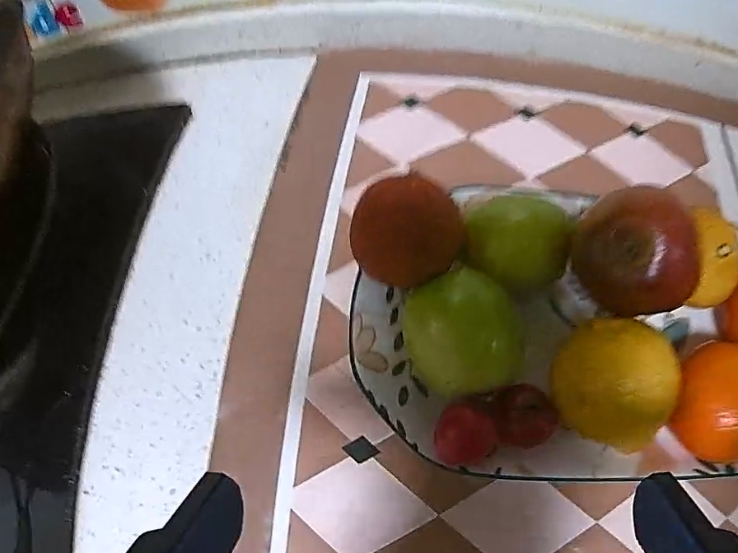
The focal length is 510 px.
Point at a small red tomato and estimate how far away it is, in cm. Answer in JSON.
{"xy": [525, 413], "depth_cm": 22.2}
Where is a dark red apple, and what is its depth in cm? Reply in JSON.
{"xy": [635, 243], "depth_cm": 20.1}
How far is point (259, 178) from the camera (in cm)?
31.1
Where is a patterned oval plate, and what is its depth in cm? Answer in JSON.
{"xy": [411, 410], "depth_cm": 24.2}
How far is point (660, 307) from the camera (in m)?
0.213
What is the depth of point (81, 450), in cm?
24.6
